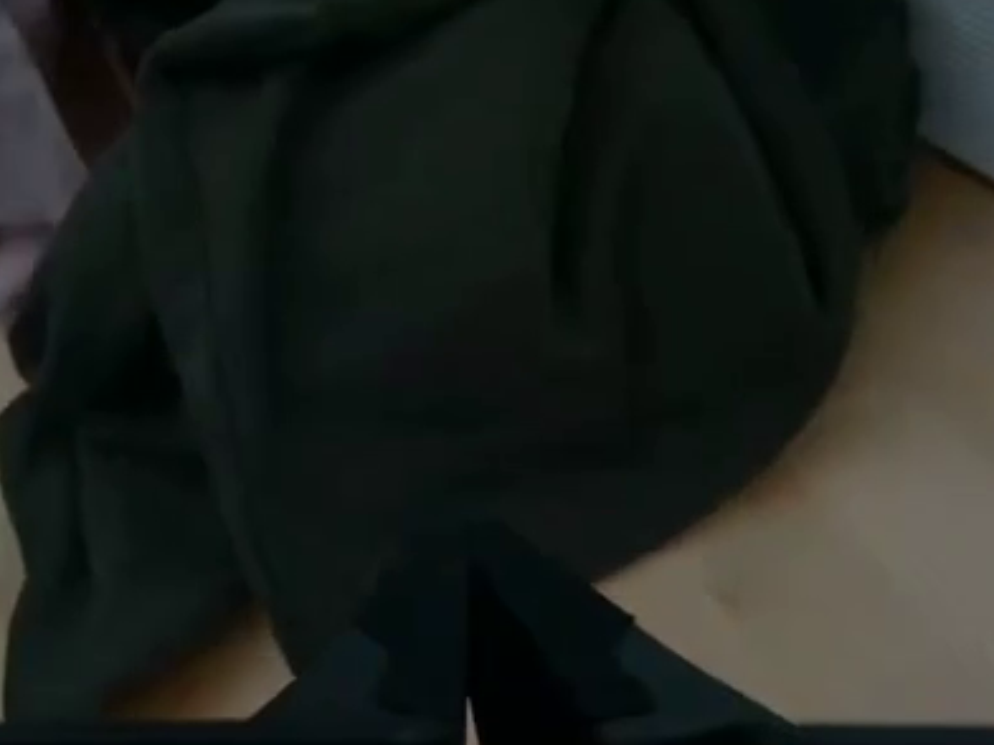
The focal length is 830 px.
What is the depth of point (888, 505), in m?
0.250
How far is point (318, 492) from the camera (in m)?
0.269
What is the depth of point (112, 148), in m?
0.316
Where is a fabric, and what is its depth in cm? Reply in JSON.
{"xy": [447, 277], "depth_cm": 25.0}
